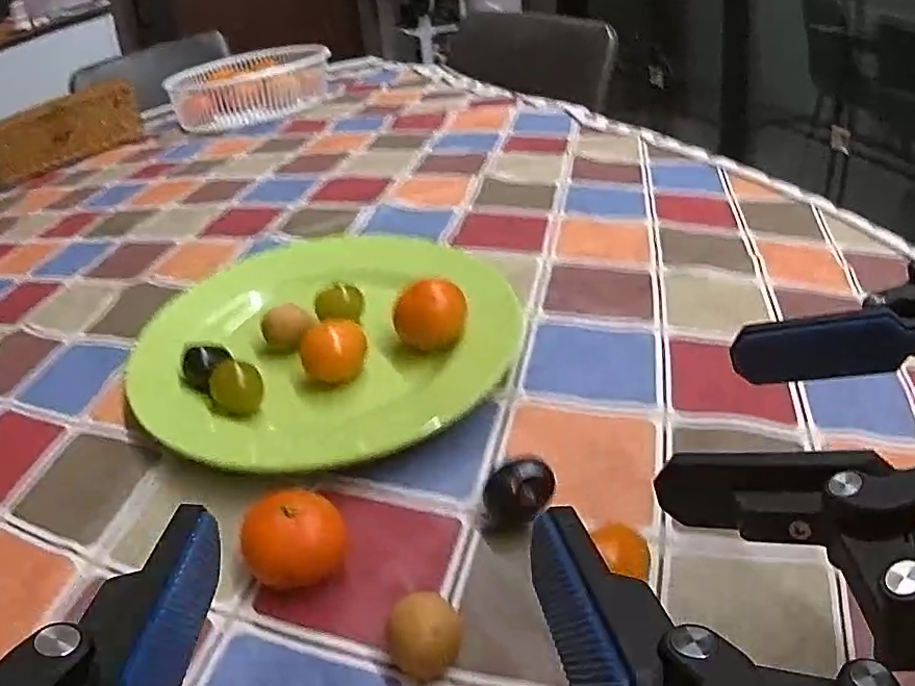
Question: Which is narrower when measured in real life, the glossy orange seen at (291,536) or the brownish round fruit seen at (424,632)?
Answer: brownish round fruit

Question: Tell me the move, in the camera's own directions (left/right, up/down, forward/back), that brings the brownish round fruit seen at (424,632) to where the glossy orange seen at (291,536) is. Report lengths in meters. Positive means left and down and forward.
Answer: +0.045, -0.024, +0.031

